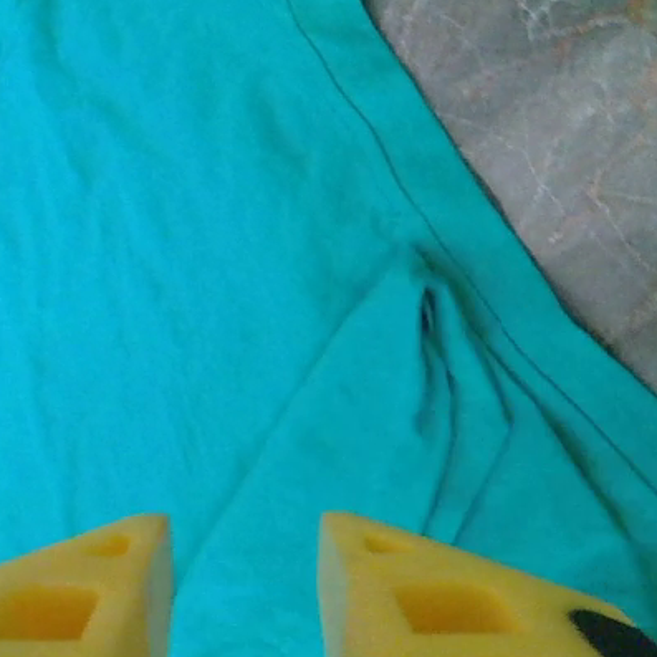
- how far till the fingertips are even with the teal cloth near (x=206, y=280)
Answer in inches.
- 5.0 inches
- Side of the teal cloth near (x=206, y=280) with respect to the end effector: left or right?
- left
